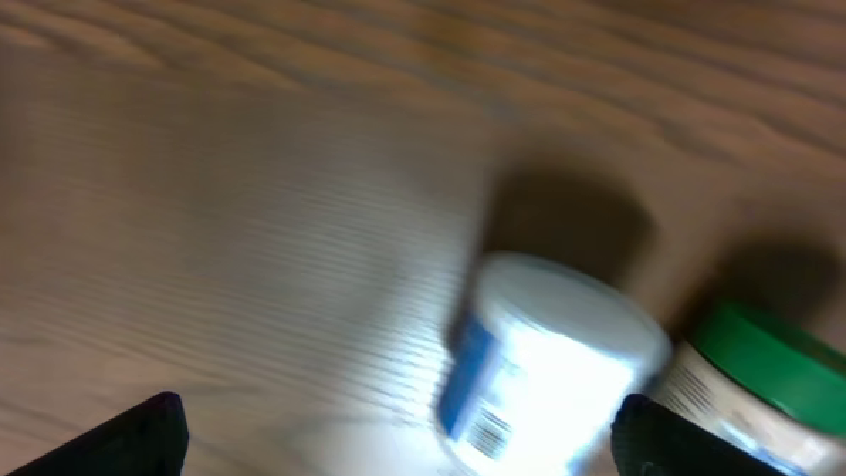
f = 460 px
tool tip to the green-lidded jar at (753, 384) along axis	0.07 meters
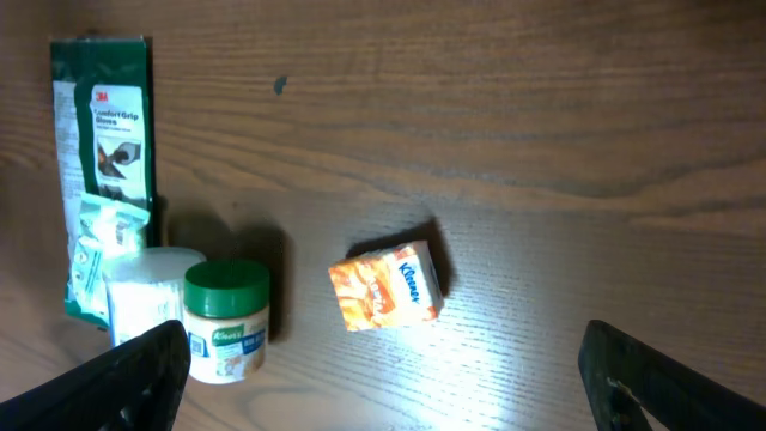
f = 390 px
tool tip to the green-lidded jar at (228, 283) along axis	0.18 meters
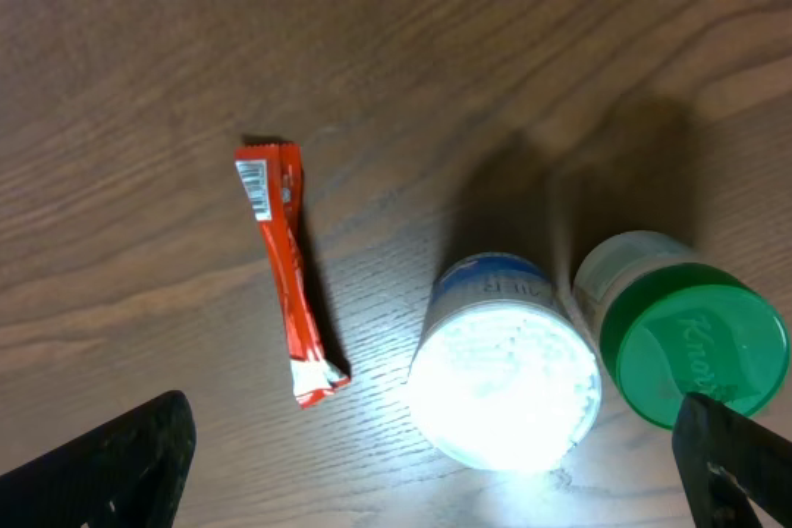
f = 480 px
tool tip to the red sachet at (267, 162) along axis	0.17 meters
